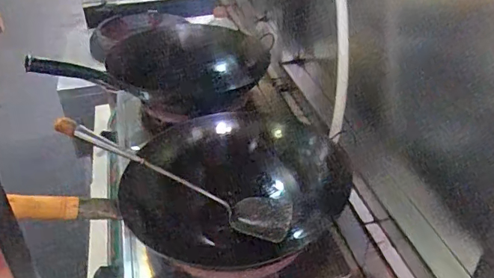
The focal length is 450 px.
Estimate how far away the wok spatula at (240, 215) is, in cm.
72.0
